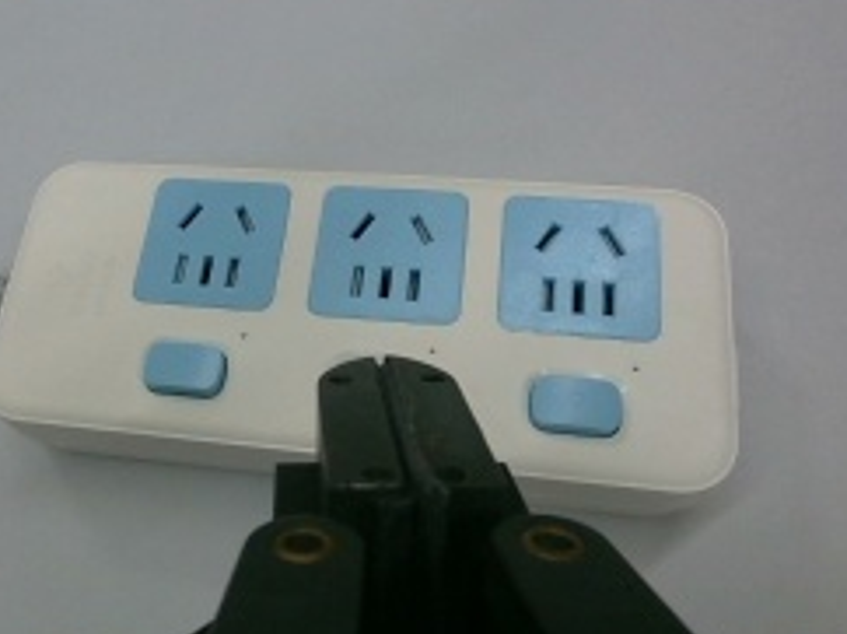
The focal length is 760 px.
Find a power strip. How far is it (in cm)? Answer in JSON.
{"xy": [208, 281], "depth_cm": 18.0}
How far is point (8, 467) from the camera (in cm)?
19.9
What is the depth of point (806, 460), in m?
0.178
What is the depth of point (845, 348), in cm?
18.6
